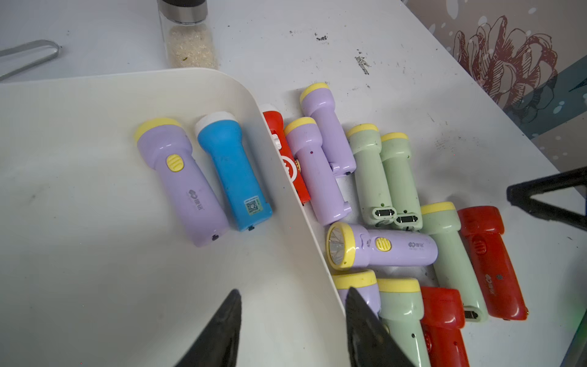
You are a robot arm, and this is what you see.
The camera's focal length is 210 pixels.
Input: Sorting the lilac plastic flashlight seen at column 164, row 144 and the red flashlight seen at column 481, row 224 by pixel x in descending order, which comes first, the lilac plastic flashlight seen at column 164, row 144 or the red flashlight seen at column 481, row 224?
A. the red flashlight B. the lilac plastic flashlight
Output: A. the red flashlight
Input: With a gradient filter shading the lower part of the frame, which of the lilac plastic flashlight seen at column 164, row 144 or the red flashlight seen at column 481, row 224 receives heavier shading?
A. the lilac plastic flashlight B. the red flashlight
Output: B. the red flashlight
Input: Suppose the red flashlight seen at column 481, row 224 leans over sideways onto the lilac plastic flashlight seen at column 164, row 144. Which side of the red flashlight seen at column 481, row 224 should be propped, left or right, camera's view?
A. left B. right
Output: A. left
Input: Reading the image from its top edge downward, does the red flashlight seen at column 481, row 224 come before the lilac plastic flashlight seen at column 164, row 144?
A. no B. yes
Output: A. no
